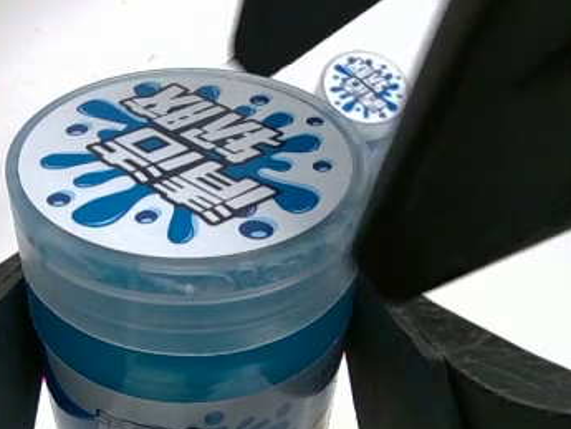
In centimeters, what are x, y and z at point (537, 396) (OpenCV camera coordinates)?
(2.6, 1.9, 7.1)

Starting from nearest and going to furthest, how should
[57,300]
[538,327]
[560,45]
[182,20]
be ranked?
[560,45] → [57,300] → [538,327] → [182,20]

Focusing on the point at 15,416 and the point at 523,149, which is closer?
the point at 523,149

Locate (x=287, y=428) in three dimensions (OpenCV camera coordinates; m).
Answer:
(0.000, 0.037, 0.113)

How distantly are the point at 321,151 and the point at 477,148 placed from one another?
0.03 meters

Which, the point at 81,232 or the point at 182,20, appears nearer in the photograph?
the point at 81,232

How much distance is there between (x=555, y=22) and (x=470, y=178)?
20 mm

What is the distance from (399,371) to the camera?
0.340 ft

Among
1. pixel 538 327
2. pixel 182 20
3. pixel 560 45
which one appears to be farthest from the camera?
pixel 182 20

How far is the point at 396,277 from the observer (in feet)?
0.30

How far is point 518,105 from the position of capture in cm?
7.6

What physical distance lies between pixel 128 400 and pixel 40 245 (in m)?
0.03

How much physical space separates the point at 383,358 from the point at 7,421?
0.216 ft

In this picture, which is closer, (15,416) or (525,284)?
(15,416)

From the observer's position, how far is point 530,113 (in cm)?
7.6

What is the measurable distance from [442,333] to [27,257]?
64 millimetres

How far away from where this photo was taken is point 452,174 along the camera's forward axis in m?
0.08

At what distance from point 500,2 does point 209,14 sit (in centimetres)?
50.1

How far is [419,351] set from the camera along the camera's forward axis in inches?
3.62

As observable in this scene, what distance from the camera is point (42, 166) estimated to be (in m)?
0.10

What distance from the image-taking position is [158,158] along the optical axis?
4.12 inches

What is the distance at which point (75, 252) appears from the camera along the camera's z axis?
8.9 centimetres

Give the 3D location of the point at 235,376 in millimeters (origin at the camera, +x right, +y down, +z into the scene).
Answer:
(-8, 24, 98)
